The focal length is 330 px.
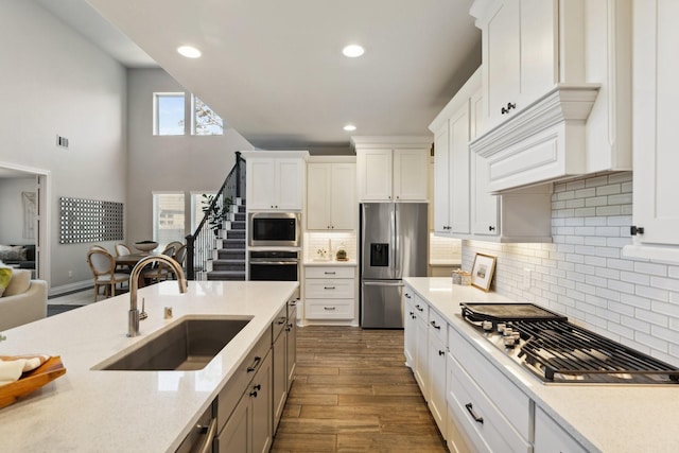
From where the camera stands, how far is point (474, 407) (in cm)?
163

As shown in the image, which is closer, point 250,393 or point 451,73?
point 250,393

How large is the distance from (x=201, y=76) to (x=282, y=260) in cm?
264

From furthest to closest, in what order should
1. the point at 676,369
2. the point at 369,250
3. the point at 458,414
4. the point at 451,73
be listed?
the point at 369,250 > the point at 451,73 > the point at 458,414 > the point at 676,369

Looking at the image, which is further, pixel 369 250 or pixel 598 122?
pixel 369 250

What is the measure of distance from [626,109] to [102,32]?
911 centimetres

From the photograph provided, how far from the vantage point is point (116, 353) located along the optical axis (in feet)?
4.34

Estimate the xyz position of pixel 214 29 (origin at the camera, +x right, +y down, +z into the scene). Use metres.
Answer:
(-0.84, -1.33, 2.26)

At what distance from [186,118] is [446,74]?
750 centimetres

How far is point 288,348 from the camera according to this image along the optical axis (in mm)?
2654

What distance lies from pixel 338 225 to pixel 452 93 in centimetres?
249

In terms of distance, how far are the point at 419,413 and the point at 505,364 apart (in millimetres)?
1585

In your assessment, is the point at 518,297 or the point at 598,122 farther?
the point at 518,297

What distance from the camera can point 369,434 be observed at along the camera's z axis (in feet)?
7.71

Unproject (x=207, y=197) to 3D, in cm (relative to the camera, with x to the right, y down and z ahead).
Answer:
(-324, -70, 820)

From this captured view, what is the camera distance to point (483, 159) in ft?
7.64

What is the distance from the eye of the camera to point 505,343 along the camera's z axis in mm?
1458

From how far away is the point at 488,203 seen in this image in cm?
228

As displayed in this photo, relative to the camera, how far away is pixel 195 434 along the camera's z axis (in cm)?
101

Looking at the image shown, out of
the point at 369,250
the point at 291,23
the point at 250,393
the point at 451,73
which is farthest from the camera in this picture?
the point at 369,250

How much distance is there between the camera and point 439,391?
2244 mm

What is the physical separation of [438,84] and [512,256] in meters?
1.71

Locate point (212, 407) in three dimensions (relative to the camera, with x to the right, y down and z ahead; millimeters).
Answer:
(-426, 609, 1123)
